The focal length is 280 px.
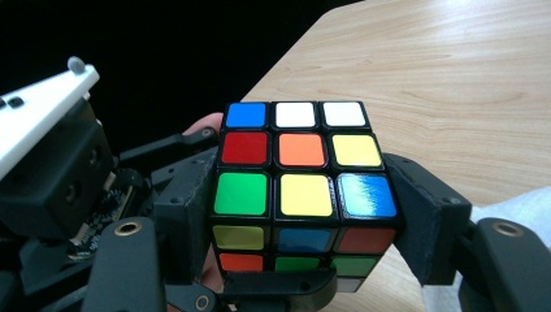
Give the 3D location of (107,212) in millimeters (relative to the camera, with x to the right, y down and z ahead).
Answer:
(-72, 25, 122)

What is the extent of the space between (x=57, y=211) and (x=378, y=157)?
10.6cm

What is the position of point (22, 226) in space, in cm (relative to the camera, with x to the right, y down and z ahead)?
(-8.5, 2.4, 9.5)

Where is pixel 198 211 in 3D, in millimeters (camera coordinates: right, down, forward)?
(-19, 14, 71)

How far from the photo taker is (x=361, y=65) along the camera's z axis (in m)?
0.37

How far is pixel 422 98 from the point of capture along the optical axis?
27.3 centimetres

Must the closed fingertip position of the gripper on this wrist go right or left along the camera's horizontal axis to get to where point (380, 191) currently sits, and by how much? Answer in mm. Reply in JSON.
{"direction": "right", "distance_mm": 22}

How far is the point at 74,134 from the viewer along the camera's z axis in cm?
10.4

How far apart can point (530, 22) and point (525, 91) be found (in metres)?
0.10

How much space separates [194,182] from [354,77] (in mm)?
329

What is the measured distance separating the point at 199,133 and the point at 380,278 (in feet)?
0.48

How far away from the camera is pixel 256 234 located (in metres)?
0.08

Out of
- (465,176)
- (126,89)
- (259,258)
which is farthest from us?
(126,89)

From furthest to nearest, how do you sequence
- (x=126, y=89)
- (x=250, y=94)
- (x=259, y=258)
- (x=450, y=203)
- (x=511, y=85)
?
1. (x=126, y=89)
2. (x=250, y=94)
3. (x=511, y=85)
4. (x=259, y=258)
5. (x=450, y=203)

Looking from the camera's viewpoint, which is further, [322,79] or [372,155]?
[322,79]

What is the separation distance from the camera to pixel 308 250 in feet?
0.27

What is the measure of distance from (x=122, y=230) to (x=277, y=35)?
4.011 ft

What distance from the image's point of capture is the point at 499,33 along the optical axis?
0.911 ft

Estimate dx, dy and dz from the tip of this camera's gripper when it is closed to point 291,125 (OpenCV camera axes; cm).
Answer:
(-0.3, -1.7, -1.6)

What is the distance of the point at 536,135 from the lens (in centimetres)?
19.3

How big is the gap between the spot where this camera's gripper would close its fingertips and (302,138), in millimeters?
22

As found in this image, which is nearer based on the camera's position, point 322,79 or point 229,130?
point 229,130

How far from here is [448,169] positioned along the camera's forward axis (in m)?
0.21

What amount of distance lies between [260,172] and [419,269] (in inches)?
1.99

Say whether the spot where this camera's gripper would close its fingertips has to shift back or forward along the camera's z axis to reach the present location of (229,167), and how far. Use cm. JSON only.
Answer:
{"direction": "back", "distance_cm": 2.7}

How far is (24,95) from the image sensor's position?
9.8cm

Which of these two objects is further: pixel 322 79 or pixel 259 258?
pixel 322 79
